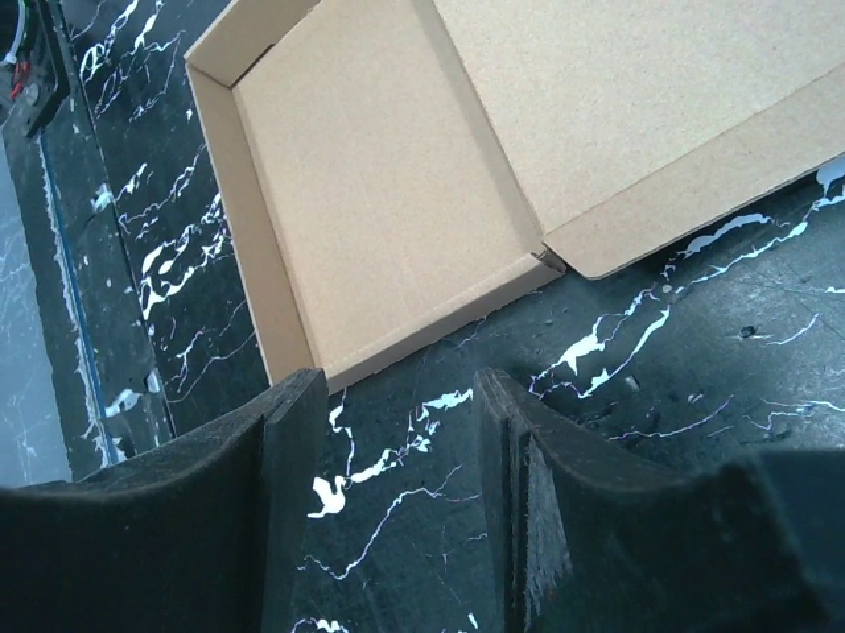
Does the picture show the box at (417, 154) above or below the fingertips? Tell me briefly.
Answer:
In the picture, the box at (417, 154) is above the fingertips.
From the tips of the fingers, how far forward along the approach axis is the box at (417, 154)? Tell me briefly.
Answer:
12.4 centimetres.
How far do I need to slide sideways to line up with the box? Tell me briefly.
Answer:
From here, 0.8 centimetres to the right.
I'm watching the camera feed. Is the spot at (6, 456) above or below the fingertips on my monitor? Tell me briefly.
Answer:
In the picture, the spot at (6, 456) is below the fingertips.
